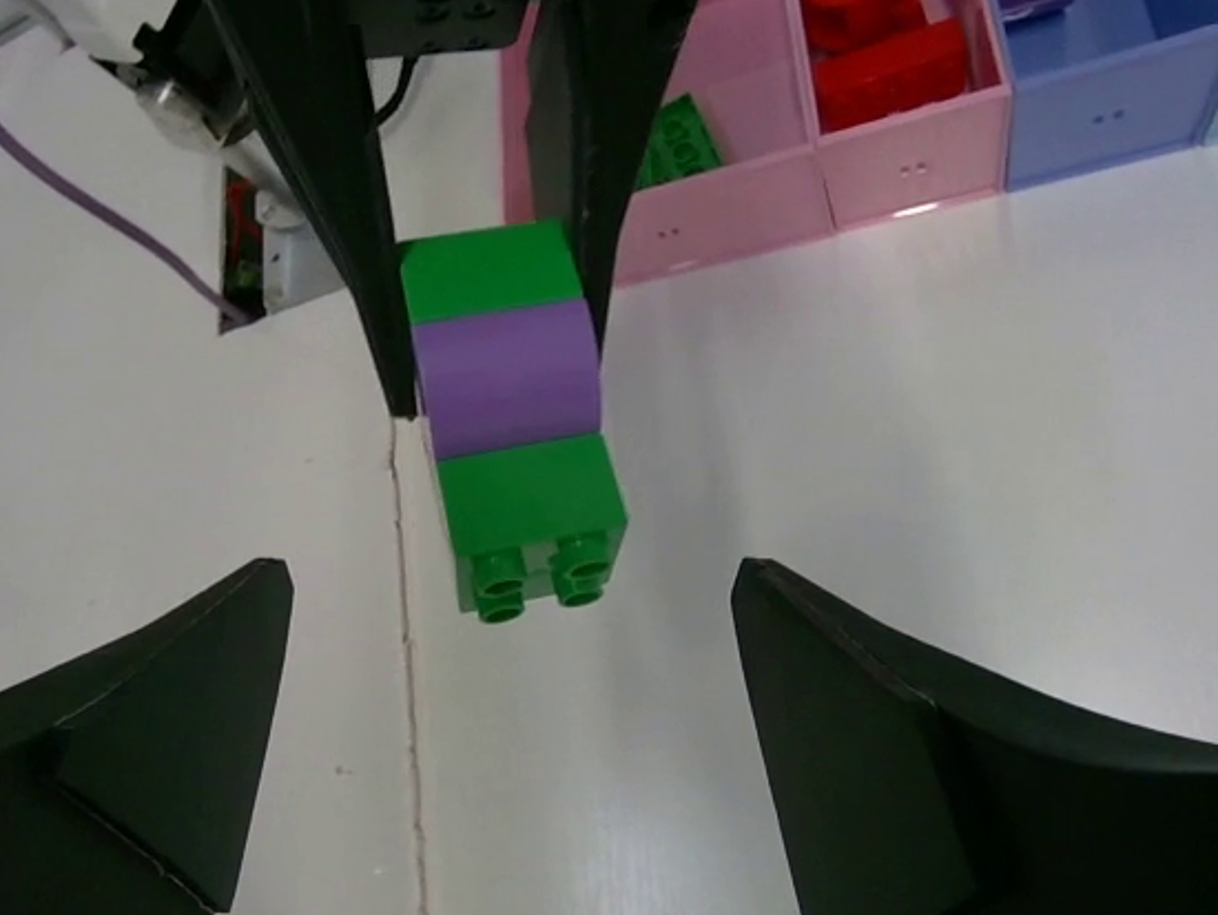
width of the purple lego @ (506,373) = 3 centimetres.
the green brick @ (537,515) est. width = 3 centimetres.
